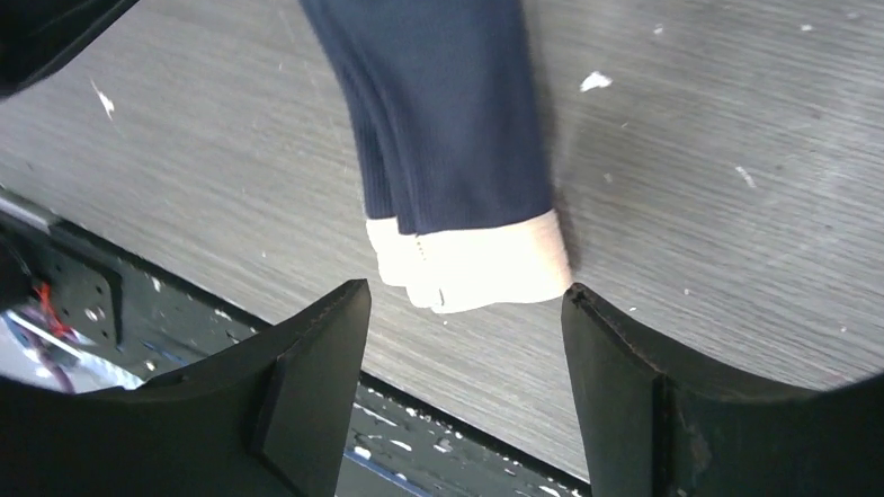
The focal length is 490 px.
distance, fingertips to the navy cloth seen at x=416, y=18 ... 9.9 cm
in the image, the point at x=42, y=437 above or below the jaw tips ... below
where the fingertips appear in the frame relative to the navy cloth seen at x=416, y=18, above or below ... below
